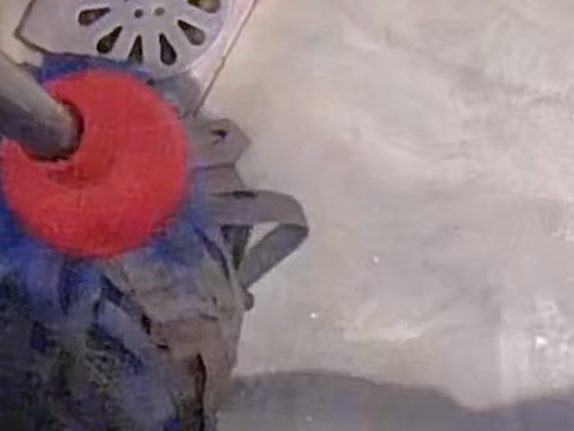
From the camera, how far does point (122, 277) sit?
449 mm

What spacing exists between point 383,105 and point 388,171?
0.103 ft

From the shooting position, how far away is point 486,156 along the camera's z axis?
497 millimetres

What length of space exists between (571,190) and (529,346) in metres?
0.07

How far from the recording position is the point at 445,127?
49.8 centimetres

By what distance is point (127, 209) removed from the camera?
1.448 feet

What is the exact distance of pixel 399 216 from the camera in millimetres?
501

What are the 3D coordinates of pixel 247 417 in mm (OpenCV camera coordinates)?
(-19, 95, 505)

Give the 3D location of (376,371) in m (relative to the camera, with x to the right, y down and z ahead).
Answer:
(0.042, 0.073, 0.508)

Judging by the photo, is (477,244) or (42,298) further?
(477,244)

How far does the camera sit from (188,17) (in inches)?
20.07

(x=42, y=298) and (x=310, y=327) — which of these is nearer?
(x=42, y=298)

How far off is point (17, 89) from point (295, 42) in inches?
7.69

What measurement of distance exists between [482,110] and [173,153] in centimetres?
14.9

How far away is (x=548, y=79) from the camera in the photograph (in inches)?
19.43

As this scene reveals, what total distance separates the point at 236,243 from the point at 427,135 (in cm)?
10.3

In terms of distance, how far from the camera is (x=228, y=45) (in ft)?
1.67

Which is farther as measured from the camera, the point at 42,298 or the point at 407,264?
the point at 407,264

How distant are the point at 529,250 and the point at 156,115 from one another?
0.19 m

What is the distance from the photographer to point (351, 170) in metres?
0.50

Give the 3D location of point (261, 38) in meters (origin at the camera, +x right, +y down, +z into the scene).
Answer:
(-0.012, -0.086, 0.507)
